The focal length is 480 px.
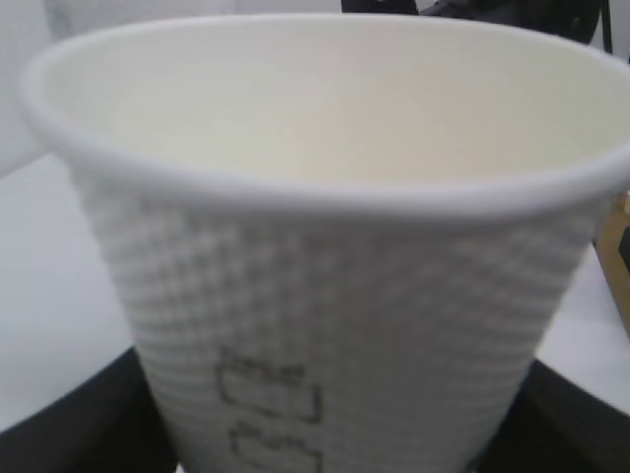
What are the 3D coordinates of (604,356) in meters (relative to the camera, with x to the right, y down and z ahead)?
(0.180, 0.084, 0.303)

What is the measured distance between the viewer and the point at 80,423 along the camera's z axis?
6.8cm

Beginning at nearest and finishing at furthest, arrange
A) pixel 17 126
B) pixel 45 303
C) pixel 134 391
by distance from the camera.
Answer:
pixel 134 391
pixel 45 303
pixel 17 126

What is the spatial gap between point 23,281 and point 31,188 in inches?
6.36

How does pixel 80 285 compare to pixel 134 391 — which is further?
pixel 80 285

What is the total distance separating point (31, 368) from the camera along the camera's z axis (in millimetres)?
293

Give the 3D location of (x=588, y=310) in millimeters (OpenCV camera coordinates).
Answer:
(189, 62, 338)

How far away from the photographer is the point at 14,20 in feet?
1.60

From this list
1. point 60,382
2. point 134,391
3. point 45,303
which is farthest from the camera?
point 45,303

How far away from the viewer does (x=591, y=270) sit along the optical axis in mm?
376

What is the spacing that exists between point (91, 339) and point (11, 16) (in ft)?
1.20

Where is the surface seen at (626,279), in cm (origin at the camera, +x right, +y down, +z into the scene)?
(22.5, 4.2, 35.4)

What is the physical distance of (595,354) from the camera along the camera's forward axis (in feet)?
1.00

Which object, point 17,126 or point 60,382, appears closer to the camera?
point 60,382

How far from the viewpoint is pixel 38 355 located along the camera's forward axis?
302 mm

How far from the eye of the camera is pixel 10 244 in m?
0.41

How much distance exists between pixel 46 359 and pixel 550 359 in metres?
0.31

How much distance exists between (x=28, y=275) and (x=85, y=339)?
97 millimetres

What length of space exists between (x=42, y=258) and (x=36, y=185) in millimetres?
141

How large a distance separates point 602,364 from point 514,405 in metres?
0.27

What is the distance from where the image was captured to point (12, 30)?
487 mm

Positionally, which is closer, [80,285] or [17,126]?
[80,285]

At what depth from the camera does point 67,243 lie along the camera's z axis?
1.324ft
